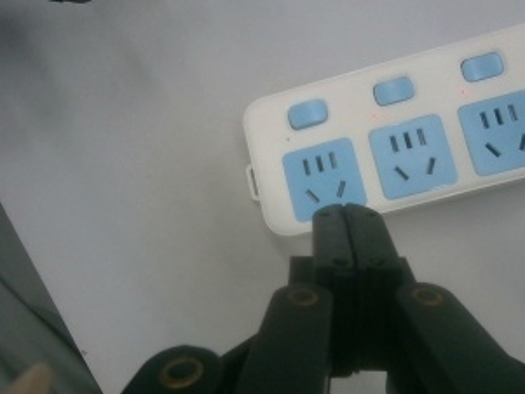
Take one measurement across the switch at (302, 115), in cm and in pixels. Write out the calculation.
Real span ≈ 1.9 cm
Edge pixels: (288, 120), (326, 108)
Span in the image = √((326 − 288)² + (120 − 108)²) = 40 px
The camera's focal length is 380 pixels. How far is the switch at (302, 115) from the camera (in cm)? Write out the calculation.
Distance = focal length × real span ÷ span in the image = 380 × 1.9 ÷ 40 = 18.1 cm
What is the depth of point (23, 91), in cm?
23.3
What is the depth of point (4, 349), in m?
0.26
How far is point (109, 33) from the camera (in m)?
0.23
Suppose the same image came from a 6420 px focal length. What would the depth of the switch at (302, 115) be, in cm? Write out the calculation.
Distance = focal length × real span ÷ span in the image = 6420 × 1.9 ÷ 40 = 304.9 cm
